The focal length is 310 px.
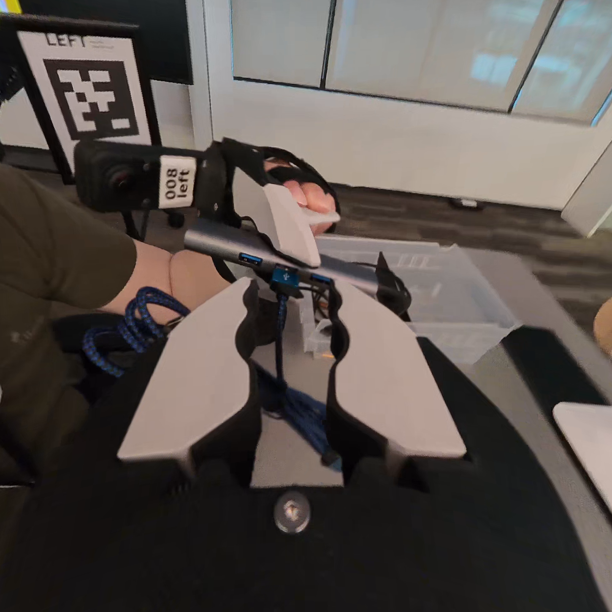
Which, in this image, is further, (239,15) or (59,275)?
(239,15)

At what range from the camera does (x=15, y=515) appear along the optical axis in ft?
1.008

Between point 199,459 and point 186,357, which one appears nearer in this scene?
point 199,459

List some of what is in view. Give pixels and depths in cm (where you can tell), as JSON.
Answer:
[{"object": "clear plastic box", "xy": [445, 289]}, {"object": "blue USB plug", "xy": [285, 277], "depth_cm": 16.3}, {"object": "framed marker sign", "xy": [90, 91], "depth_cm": 64.6}, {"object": "blue braided cable", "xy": [279, 331]}, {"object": "hub", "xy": [216, 243], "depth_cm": 16.0}]

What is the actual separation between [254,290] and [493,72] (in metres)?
3.221

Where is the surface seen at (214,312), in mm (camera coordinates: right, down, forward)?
(-32, 2, 105)

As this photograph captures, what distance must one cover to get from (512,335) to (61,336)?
33.46 inches

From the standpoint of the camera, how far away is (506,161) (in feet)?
8.982

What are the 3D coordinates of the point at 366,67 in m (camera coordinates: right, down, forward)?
(0.459, -1.843, 2.330)

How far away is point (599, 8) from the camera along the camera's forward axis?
2125mm

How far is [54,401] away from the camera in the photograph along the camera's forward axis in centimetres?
36.4

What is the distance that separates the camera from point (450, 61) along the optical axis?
2311 mm

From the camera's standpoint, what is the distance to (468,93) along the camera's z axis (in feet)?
8.033

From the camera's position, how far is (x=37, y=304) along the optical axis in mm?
327

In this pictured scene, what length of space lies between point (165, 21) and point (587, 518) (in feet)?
5.238

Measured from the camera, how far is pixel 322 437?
14.2 centimetres

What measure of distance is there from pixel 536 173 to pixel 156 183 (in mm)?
3547

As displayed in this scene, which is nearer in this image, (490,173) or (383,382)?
(383,382)
